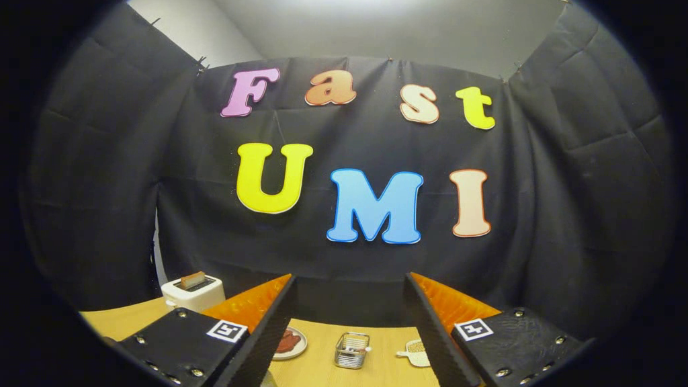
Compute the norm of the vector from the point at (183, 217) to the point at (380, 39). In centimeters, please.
They're about 228.0 cm apart.
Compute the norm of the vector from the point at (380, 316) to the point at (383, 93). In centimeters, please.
They're about 97.1 cm apart.
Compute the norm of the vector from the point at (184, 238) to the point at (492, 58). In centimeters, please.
They're about 279.7 cm apart.
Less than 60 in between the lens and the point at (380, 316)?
yes
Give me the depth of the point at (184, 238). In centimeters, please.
Somewhere near 74.7 cm.
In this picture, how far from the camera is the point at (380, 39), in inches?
Its depth is about 63.8 in.
